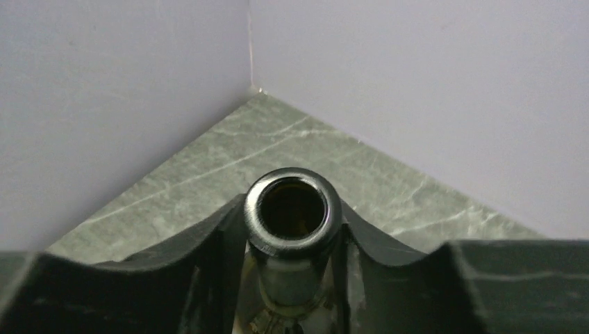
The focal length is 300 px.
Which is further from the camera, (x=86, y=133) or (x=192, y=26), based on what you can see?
(x=192, y=26)

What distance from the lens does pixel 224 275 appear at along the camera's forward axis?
0.338 feet

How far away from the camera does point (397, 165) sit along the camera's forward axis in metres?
0.48

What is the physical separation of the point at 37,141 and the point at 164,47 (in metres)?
0.19

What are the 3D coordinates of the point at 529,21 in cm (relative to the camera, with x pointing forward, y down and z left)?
(29.2, -14.1, -22.5)

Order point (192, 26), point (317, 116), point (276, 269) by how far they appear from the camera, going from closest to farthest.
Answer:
point (276, 269)
point (192, 26)
point (317, 116)

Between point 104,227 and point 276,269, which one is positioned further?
point 104,227

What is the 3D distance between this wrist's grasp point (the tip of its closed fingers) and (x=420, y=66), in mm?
320

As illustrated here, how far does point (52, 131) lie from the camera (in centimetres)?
34.7

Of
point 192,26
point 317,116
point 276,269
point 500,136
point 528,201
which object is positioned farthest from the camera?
point 317,116

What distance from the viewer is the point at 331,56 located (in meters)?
0.46

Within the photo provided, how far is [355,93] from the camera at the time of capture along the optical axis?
472 mm

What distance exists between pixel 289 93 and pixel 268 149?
0.13 metres

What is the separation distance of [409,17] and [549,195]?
283 millimetres

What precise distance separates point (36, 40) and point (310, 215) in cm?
35.1

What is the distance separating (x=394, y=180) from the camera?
18.16 inches

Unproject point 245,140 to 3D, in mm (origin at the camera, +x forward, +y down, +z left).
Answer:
(508, -43, 92)

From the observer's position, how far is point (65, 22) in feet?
1.01

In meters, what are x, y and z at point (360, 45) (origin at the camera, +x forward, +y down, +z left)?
(0.420, -0.167, -0.085)

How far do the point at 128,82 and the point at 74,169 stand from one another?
0.436 ft

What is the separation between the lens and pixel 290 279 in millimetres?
110

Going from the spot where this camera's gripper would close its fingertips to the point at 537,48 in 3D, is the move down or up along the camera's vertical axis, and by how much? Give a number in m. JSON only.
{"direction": "up", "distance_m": 0.137}

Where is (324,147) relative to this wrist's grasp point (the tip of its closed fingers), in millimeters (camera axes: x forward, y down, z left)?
(352, -49, -47)

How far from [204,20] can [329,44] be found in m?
0.19

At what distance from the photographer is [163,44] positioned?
412 millimetres

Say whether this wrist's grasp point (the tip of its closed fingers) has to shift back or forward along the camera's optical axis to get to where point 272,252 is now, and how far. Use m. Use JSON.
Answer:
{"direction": "back", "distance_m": 0.050}

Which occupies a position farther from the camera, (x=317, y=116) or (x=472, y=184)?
(x=317, y=116)
